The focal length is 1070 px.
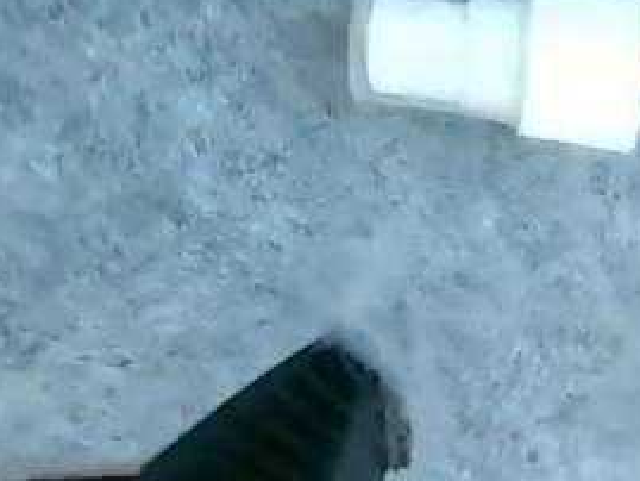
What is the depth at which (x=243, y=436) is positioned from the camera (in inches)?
4.37

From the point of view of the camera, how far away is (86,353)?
205 mm

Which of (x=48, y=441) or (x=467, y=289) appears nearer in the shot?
(x=467, y=289)

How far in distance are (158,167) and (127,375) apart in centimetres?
4.5

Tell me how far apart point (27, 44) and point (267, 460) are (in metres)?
0.09

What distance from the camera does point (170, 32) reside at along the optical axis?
0.17 meters

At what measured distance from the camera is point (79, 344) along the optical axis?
0.670 feet

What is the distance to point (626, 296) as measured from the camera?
0.18 meters

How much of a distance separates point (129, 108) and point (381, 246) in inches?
1.85

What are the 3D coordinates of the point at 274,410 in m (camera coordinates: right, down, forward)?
(-0.005, 0.018, 0.115)

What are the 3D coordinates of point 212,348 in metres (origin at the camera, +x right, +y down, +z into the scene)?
(-0.019, 0.019, 0.200)

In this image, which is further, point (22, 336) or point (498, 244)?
point (22, 336)

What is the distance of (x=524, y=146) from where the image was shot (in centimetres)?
16.9

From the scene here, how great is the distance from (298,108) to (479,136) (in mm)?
29

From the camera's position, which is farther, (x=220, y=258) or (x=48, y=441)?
(x=48, y=441)

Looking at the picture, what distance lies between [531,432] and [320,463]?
3.94 inches

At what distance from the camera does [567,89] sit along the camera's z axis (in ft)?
0.47

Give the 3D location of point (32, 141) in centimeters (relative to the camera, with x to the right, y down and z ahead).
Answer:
(-4.7, -1.6, 18.4)

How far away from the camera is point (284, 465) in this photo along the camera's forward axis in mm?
107

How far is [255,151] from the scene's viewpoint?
17.7 centimetres
